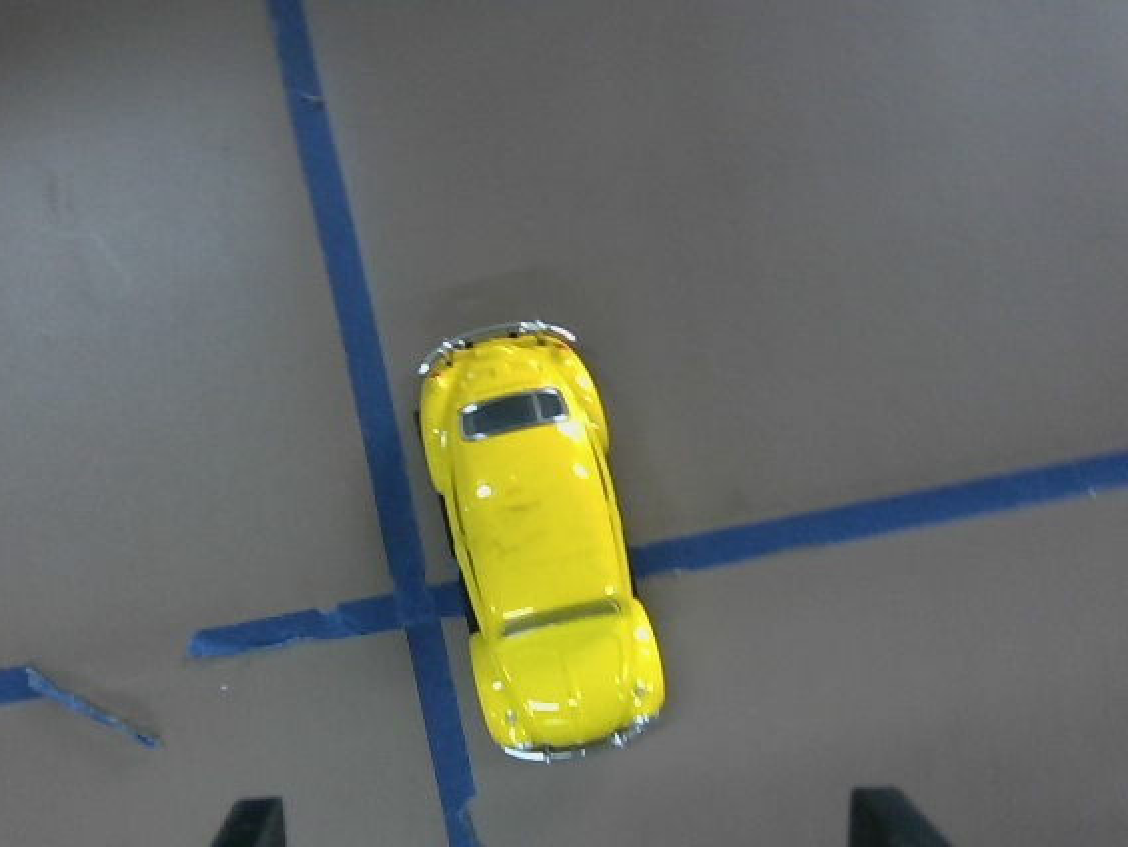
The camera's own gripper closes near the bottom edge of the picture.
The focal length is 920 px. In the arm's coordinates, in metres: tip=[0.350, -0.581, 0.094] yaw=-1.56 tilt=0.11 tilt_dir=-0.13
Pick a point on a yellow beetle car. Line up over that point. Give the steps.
Yellow beetle car: pixel (565, 664)
Spot straight below the gripper: (540, 722)
Error right in the picture ≈ 0.007 m
Error up in the picture ≈ 0.015 m
Picture right, in the arm's axes = (cos(yaw), sin(yaw)) = (cos(-1.56), sin(-1.56)) = (0.011, -1.000)
Picture up, in the arm's axes = (-sin(yaw), cos(yaw)) = (1.000, 0.011)
Move = error right × picture right + error up × picture up = 0.007 × (0.011, -1.000) + 0.015 × (1.000, 0.011) = (0.015, -0.007) m
Goal = tip + move = (0.350, -0.581) + (0.015, -0.007) = (0.365, -0.588) m
Length of the move = √(0.015² + (-0.007)²) = 0.017 m
Lined up before moving (within 0.02 m)? 0.017 < 0.02, so yes
